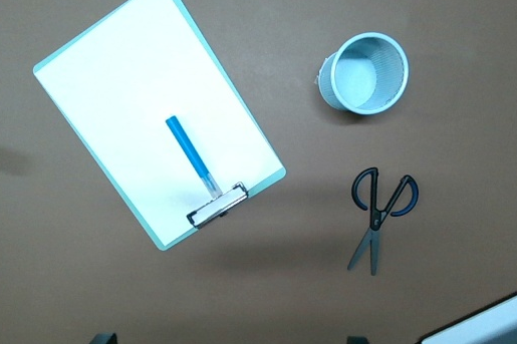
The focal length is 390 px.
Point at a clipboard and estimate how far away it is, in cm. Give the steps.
Position in the image: (142, 67)
Opposite edges: (96, 161), (226, 74)
Apparent size = √((226 - 96)² + (161 - 74)²) = 156 px
Real size ≈ 21.9 cm
Distance = focal length · real size / apparent size = 390 · 21.9 / 156 = 54.8 cm
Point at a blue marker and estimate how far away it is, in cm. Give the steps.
Position in the image: (173, 122)
Opposite edges: (170, 118), (218, 197)
Apparent size = √((218 - 170)² + (197 - 118)²) = 92 px
Real size ≈ 12.7 cm
Distance = focal length · real size / apparent size = 390 · 12.7 / 92 = 53.8 cm
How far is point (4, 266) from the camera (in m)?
0.580
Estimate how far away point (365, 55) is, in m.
0.512
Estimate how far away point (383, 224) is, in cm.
57.7
